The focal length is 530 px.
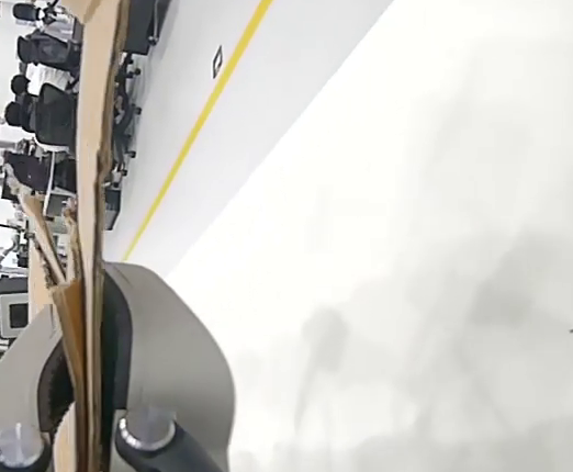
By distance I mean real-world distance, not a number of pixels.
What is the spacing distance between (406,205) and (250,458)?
0.834 ft

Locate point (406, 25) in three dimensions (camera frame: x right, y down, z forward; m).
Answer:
(0.067, -0.122, 0.349)

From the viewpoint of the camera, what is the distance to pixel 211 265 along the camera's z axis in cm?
58.9

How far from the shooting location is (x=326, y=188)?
16.08 inches

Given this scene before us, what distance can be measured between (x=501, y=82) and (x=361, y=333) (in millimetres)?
155

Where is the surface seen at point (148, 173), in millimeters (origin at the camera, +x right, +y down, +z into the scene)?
(-753, -356, 2892)

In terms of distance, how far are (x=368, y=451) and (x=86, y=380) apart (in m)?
0.267

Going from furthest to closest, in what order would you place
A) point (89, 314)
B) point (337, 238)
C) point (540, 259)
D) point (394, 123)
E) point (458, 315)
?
point (337, 238) → point (394, 123) → point (458, 315) → point (540, 259) → point (89, 314)

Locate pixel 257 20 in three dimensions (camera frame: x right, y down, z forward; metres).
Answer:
(-0.104, -0.730, 1.893)

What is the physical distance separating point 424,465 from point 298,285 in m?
0.170

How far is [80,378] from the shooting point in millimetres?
94

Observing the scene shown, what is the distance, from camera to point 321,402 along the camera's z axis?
1.224ft

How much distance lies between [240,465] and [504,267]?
29.7 cm

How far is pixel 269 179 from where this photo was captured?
49.0 centimetres

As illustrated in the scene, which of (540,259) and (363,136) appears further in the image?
(363,136)

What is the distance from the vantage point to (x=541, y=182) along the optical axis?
25.9 centimetres

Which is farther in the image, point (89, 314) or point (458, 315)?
point (458, 315)

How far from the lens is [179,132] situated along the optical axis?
2.479 meters

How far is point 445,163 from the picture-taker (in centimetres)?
31.0

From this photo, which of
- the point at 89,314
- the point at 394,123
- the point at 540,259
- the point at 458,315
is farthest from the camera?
the point at 394,123

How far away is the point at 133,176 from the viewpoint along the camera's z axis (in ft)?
10.592

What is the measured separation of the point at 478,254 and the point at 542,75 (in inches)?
3.17

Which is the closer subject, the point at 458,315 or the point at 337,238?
the point at 458,315
